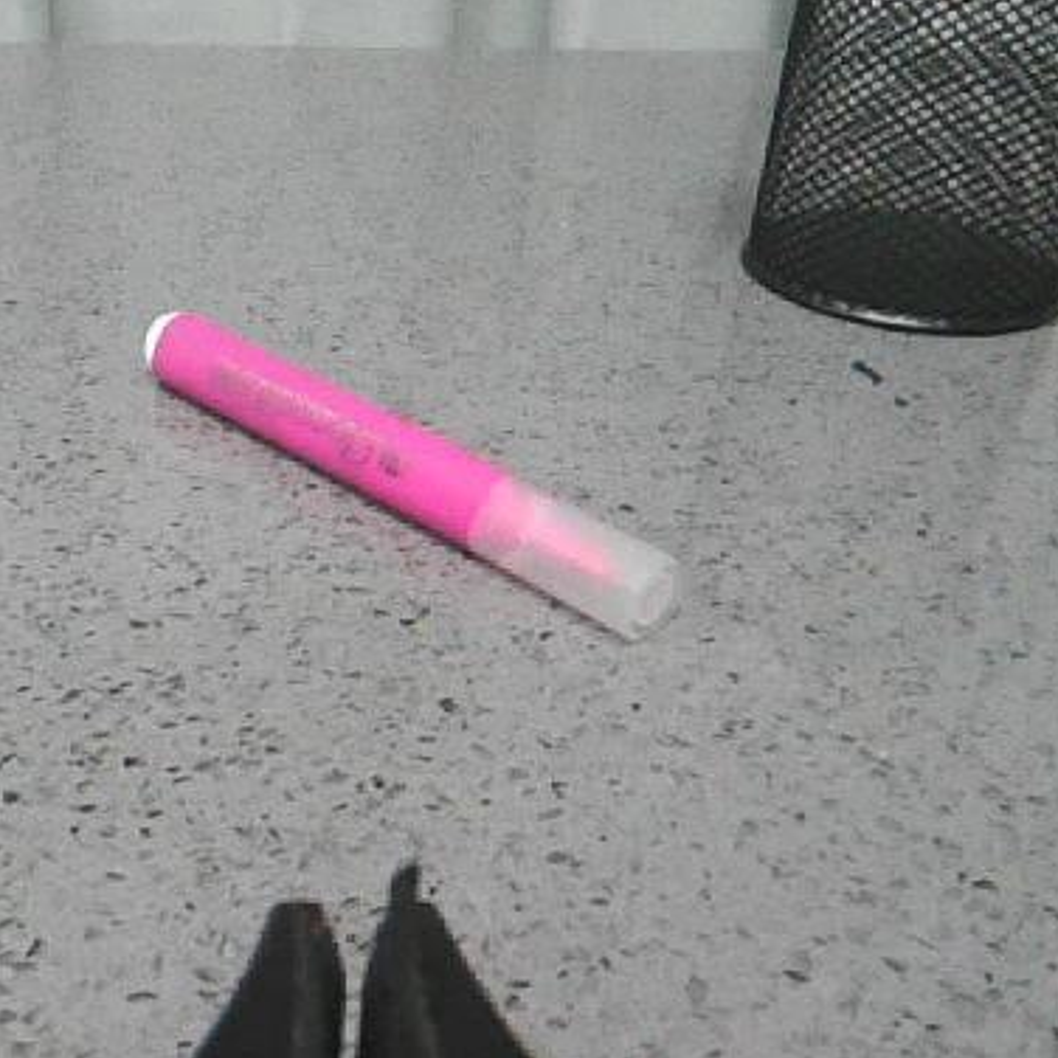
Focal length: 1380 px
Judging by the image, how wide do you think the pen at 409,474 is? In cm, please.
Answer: 1.6 centimetres
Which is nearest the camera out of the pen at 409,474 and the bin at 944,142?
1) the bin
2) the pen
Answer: 2
